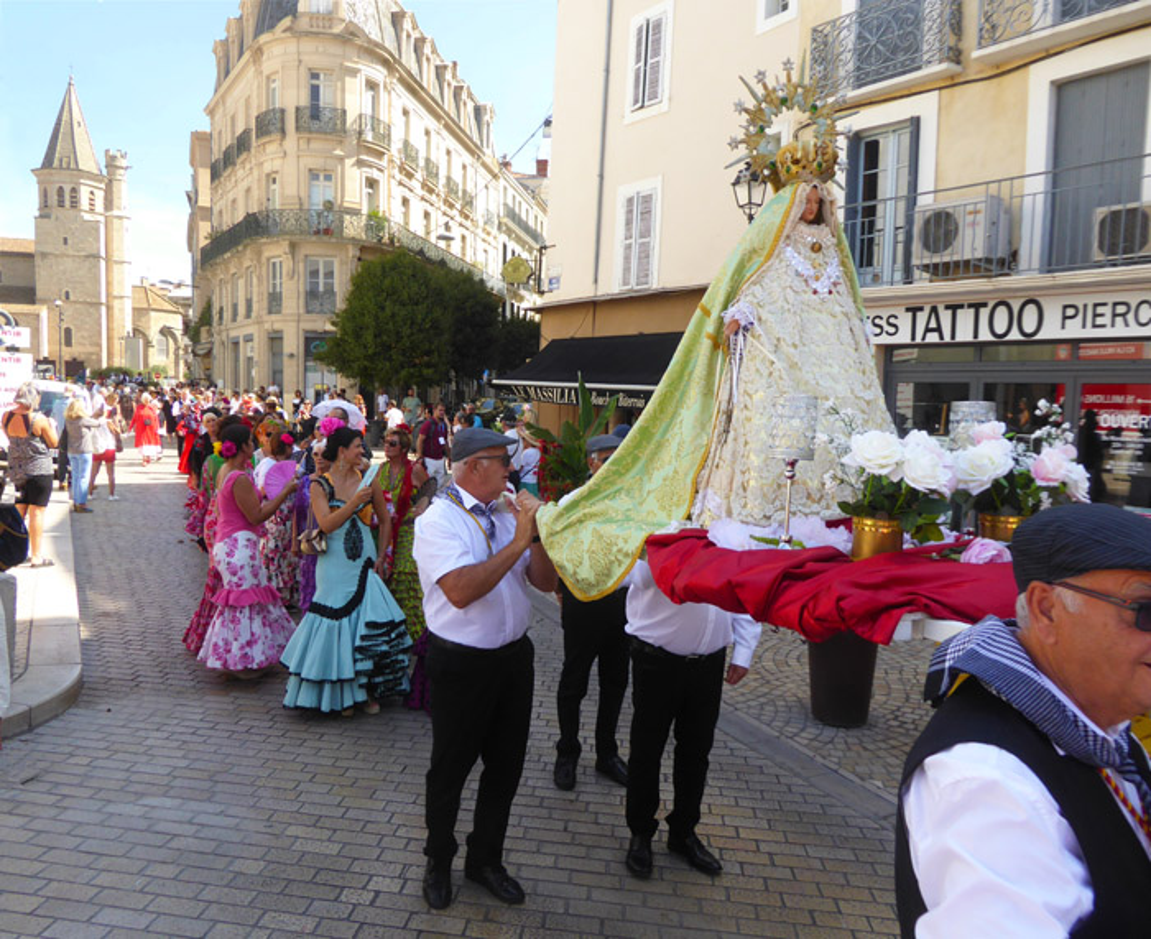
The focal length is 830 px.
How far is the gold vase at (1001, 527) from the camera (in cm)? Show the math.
Endpoints: (977, 516), (1025, 518)
Physical span ≈ 16.3 cm
Span in the image = √((1025 − 977)² + (518 − 516)²) = 48 px
Distance = focal length × physical span ÷ span in the image = 830 × 16.3 ÷ 48 = 281.9 cm
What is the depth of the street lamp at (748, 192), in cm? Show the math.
Endpoints: (744, 162), (748, 223)
Physical span ≈ 31.0 cm
Span in the image = √((748 − 744)² + (223 − 162)²) = 61 px
Distance = focal length × physical span ÷ span in the image = 830 × 31.0 ÷ 61 = 421.8 cm
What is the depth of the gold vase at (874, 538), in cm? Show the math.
Endpoints: (852, 538), (903, 538)
Physical span ≈ 16.2 cm
Span in the image = 903 − 852 = 51 px
Distance = focal length × physical span ÷ span in the image = 830 × 16.2 ÷ 51 = 263.6 cm
